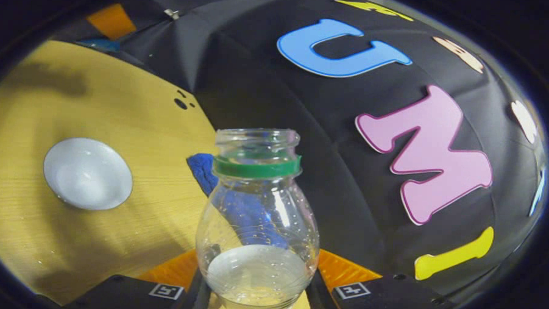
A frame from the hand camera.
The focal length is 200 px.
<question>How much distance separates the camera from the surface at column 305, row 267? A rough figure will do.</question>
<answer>8 cm</answer>
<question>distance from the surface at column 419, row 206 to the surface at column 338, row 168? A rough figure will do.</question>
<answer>27 cm</answer>
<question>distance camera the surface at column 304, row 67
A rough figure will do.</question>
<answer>57 cm</answer>
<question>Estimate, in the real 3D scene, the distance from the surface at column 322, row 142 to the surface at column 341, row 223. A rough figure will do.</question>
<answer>25 cm</answer>
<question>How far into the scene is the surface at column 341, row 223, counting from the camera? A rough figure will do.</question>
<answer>50 cm</answer>
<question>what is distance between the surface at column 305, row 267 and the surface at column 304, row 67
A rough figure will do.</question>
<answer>61 cm</answer>
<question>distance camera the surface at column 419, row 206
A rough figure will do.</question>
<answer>42 cm</answer>
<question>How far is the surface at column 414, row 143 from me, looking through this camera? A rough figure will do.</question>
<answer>45 cm</answer>
